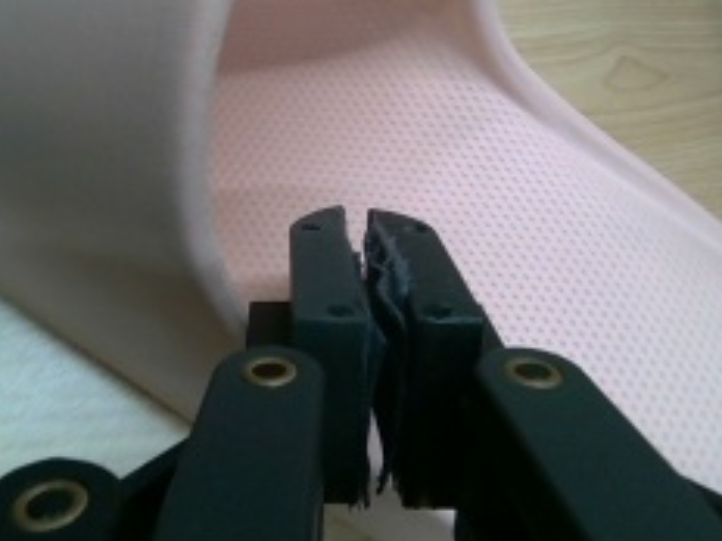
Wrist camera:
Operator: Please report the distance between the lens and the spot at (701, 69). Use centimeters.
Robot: about 20.2 centimetres
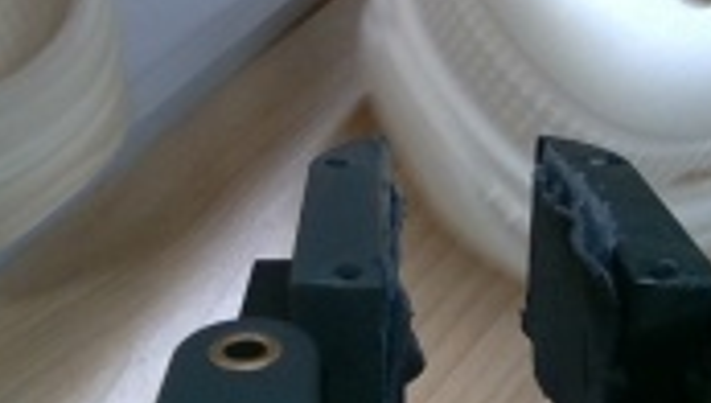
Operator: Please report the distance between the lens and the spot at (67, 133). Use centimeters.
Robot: about 17.7 centimetres
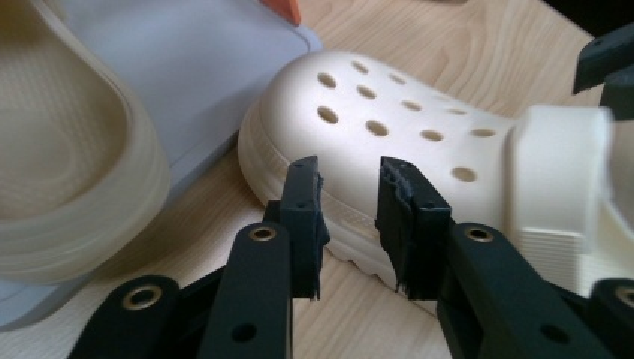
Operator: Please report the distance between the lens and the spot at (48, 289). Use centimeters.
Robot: about 13.2 centimetres
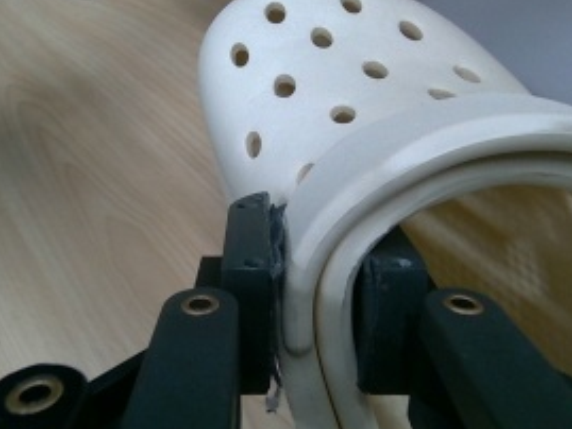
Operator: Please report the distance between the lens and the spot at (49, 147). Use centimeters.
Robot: about 30.0 centimetres
